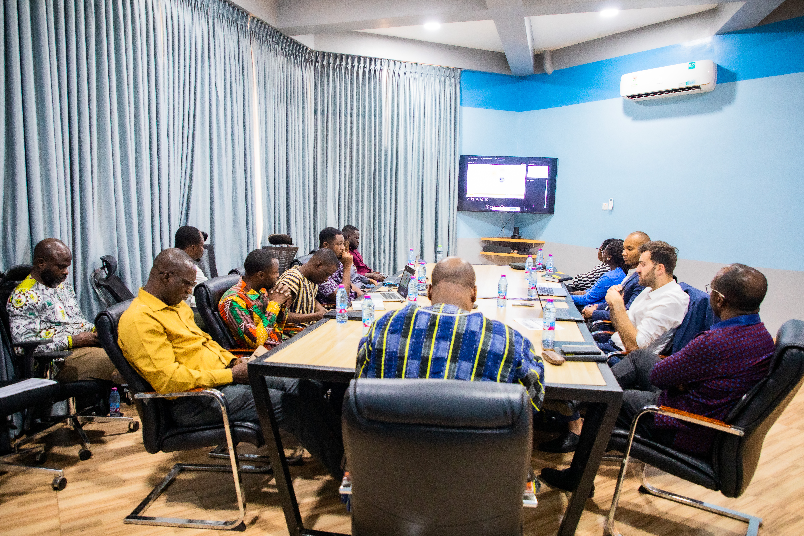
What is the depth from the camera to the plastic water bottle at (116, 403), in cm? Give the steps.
Opposite edges: (116, 387), (115, 416)
Real span across the view ≈ 18.8 cm
Span in the image = √((116 − 115)² + (416 − 387)²) = 29 px
Focal length ≈ 490 px
Depth = focal length × real span ÷ span in the image = 490 × 18.8 ÷ 29 = 317.7 cm
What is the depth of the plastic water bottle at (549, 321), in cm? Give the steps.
Opposite edges: (549, 298), (547, 349)
Real span across the view ≈ 24.2 cm
Span in the image = √((549 − 547)² + (349 − 298)²) = 51 px
Depth = focal length × real span ÷ span in the image = 490 × 24.2 ÷ 51 = 232.5 cm
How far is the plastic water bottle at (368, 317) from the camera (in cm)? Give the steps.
Opposite edges: (365, 294), (366, 334)
Real span across the view ≈ 20.7 cm
Span in the image = √((366 − 365)² + (334 − 294)²) = 40 px
Depth = focal length × real span ÷ span in the image = 490 × 20.7 ÷ 40 = 253.6 cm
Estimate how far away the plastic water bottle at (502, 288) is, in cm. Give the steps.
Opposite edges: (503, 274), (501, 307)
Real span across the view ≈ 22.1 cm
Span in the image = √((503 − 501)² + (307 − 274)²) = 33 px
Depth = focal length × real span ÷ span in the image = 490 × 22.1 ÷ 33 = 328.2 cm
